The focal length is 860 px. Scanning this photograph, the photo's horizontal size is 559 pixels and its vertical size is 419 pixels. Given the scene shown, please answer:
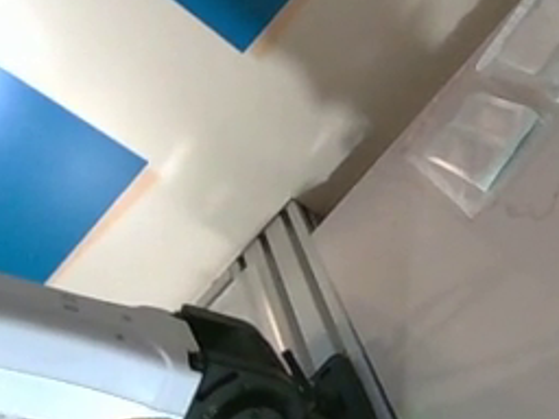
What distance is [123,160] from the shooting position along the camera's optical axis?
0.744m

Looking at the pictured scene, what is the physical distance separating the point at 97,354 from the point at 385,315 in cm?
24.1

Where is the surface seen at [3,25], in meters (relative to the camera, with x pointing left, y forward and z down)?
(0.204, 0.670, -0.139)

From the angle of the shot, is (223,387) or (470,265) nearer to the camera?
(223,387)

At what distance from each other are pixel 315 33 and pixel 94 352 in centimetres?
38.8

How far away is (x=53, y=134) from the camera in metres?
0.720

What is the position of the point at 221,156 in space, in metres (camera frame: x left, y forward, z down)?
(0.048, 0.759, -0.047)

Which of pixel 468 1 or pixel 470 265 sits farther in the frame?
pixel 468 1

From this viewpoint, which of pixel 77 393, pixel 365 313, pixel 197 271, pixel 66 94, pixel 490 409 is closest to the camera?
pixel 77 393

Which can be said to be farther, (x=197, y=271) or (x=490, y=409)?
(x=197, y=271)

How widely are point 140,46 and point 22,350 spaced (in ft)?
1.149

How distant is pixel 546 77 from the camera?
1.921ft

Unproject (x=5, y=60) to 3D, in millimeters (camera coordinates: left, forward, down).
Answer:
(206, 683, -115)

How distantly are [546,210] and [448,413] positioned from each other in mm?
139

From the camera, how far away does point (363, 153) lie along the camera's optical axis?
2.573ft

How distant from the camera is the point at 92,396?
1.387 feet

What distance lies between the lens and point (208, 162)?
761mm

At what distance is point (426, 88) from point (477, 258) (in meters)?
0.255

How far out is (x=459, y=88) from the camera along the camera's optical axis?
665mm

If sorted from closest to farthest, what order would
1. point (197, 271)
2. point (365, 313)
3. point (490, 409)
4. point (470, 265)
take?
point (490, 409) → point (470, 265) → point (365, 313) → point (197, 271)

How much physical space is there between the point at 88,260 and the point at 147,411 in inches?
14.61

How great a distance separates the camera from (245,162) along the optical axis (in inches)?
30.21

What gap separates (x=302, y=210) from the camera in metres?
0.780
